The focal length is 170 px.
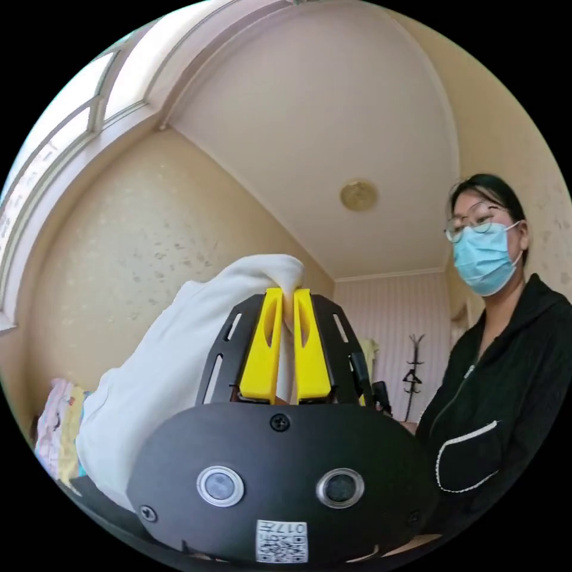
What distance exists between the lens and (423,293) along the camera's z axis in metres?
2.581

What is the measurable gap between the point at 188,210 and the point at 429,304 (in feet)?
12.685

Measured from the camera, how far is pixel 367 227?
2.243 meters

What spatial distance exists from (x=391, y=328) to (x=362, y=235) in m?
1.795

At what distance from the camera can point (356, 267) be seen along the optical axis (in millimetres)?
3341

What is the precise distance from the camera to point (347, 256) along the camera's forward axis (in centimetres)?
305.7

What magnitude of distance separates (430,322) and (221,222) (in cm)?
358.3

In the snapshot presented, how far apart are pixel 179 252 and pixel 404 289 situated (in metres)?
3.717

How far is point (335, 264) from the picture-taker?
3.383m

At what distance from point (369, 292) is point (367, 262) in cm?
69.1

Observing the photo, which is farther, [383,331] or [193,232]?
[383,331]

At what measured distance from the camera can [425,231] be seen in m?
1.858

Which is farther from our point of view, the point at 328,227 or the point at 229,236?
the point at 328,227

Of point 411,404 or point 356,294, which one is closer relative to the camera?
point 411,404

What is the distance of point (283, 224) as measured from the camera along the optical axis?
2642mm

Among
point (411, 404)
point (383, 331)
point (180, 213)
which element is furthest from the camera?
point (383, 331)

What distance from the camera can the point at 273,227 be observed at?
2499 millimetres

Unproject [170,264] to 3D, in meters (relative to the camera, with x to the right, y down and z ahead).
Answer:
(-1.154, -0.268, 1.358)

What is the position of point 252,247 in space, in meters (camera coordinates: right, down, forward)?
(-0.498, -0.601, 2.177)

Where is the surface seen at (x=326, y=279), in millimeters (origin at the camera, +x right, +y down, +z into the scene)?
(837, -281, 3719)

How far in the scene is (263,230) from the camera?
7.622ft

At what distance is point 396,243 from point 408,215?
0.636m

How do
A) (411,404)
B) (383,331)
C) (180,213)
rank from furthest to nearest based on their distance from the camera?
(383,331) → (411,404) → (180,213)
